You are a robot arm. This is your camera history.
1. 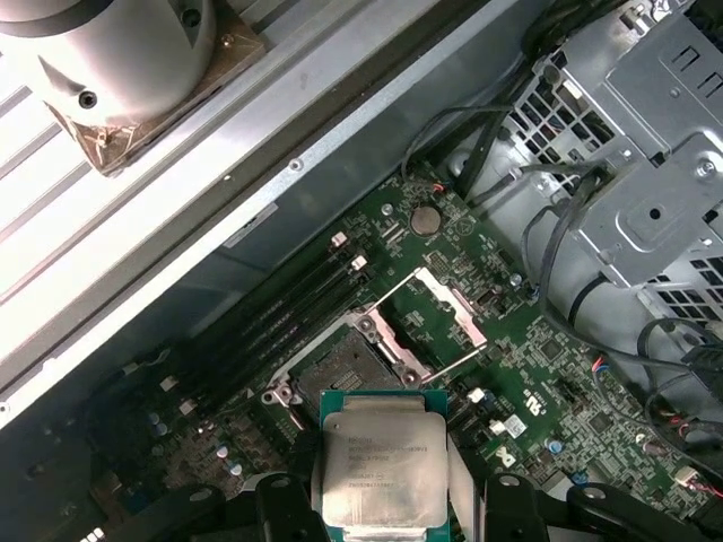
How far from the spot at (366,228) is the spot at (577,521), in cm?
23.2

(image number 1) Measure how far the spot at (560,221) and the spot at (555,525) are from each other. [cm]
17.7

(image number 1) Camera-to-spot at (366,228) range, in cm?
31.3

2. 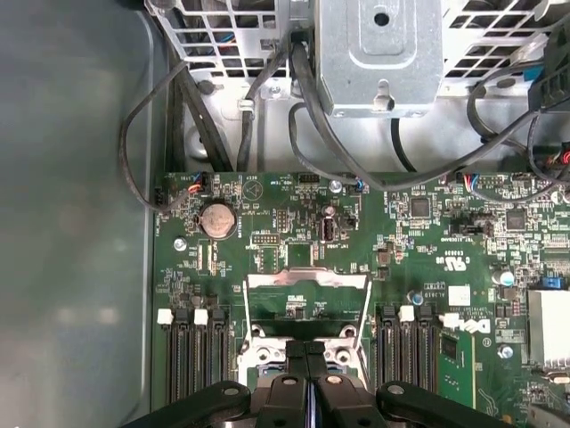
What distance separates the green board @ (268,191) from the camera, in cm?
21.7

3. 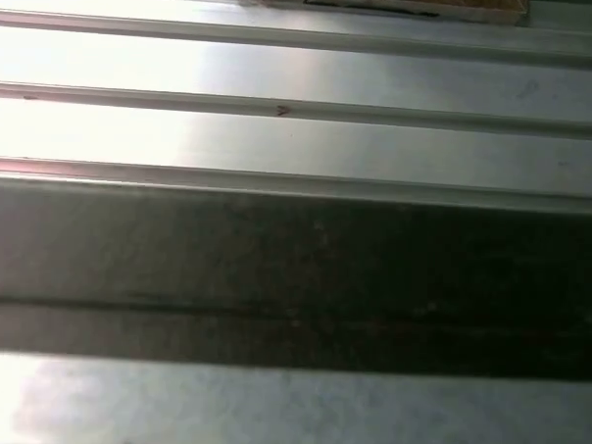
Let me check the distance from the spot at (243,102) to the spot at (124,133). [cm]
6.3

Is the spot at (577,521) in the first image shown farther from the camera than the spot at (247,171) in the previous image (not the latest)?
no

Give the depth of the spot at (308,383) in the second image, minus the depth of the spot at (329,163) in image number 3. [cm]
-8.3

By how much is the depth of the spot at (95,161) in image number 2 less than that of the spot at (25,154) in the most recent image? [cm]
4.1

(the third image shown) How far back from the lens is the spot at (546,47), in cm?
21.1

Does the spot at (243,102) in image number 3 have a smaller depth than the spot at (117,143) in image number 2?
no

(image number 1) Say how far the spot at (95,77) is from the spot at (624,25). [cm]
31.9

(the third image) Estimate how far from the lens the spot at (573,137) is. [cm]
20.7

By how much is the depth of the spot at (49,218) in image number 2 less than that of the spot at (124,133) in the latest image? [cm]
7.8

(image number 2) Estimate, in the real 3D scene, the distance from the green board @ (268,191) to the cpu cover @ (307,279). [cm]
5.8

